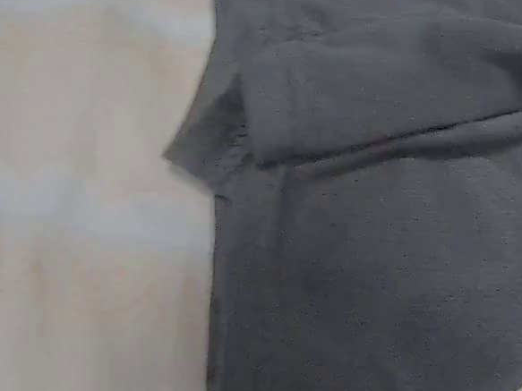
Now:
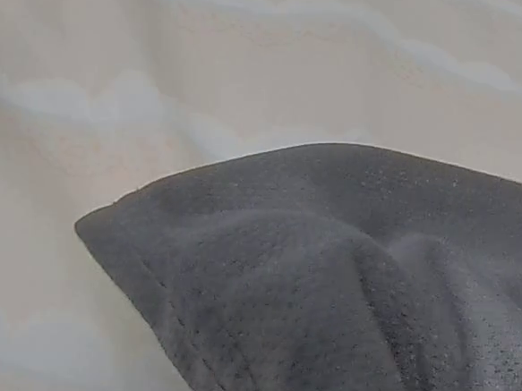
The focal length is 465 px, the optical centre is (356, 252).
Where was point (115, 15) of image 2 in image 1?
out of view
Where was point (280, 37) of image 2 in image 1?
out of view
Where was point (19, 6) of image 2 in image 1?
out of view
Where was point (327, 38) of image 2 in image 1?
out of view
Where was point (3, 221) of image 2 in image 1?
out of view
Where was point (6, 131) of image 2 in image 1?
out of view
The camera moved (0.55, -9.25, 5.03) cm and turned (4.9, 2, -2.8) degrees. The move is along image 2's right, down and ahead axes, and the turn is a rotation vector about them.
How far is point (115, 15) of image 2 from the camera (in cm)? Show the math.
Same point in image 1: out of view, so can't triangulate
Depth by eye ≈ 14.6 cm
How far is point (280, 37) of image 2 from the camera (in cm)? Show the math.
Same point in image 1: out of view, so can't triangulate
Depth by eye ≈ 16.6 cm
